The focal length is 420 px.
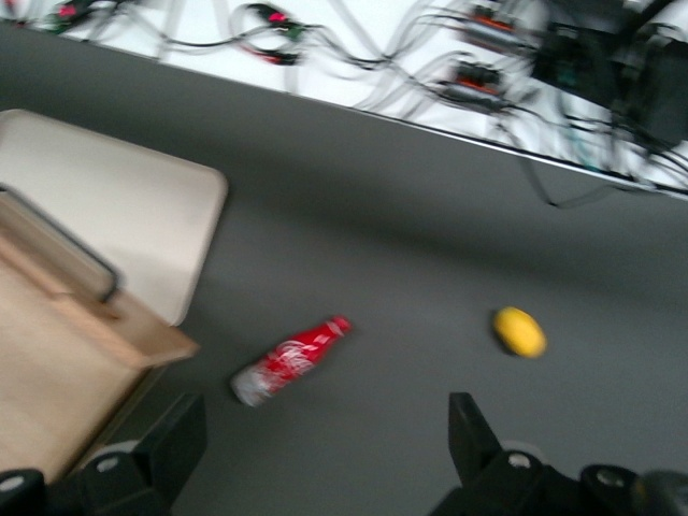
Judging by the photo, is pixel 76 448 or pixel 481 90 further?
pixel 481 90

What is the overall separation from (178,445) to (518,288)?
0.666 meters

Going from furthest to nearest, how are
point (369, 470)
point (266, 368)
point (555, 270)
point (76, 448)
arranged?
1. point (555, 270)
2. point (369, 470)
3. point (266, 368)
4. point (76, 448)

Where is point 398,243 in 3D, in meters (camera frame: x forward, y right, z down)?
(0.687, 0.082, -0.025)

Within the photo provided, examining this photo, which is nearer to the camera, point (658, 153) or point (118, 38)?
point (118, 38)

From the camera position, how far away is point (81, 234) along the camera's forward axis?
65.0 centimetres

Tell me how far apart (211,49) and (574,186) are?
663mm

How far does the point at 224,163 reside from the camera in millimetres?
677

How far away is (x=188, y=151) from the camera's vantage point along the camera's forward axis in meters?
0.674

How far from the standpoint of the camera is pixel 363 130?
0.697m

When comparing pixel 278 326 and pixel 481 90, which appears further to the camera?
pixel 481 90

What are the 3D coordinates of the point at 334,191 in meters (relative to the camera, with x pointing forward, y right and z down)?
(0.686, -0.023, -0.110)

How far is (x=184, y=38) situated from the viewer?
2.261 feet

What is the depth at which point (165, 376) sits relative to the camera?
64.7 cm

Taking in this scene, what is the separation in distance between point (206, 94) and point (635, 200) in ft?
2.491

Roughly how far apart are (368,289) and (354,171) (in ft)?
0.648

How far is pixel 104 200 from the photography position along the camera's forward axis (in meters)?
0.658

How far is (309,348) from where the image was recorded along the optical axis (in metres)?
0.625

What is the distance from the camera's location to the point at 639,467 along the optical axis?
685 mm

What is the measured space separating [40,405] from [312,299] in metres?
0.401

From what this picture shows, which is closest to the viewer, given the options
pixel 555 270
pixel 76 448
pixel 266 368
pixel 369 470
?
pixel 76 448

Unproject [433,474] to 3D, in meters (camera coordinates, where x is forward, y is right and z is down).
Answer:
(0.662, 0.136, 0.348)

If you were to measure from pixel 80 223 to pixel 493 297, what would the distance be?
2.233 ft
